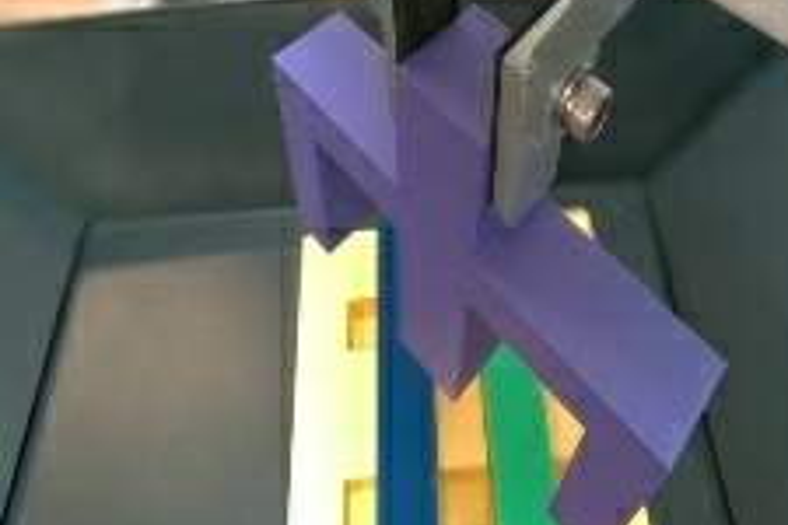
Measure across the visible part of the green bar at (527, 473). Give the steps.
Actual size: about 3.6 cm
Opposite edges: (490, 477), (550, 472)
Size in the image = sqrt((550 - 490)^2 + (477 - 472)^2) = 60 px
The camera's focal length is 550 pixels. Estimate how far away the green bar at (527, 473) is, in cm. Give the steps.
Distance from the camera = focal length * actual size / size in the image = 550 * 3.6 / 60 = 33.0 cm
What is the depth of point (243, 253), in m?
0.50
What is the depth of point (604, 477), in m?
0.15
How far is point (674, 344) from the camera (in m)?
0.15
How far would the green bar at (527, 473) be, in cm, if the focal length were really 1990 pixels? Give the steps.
Distance from the camera = focal length * actual size / size in the image = 1990 * 3.6 / 60 = 119.4 cm
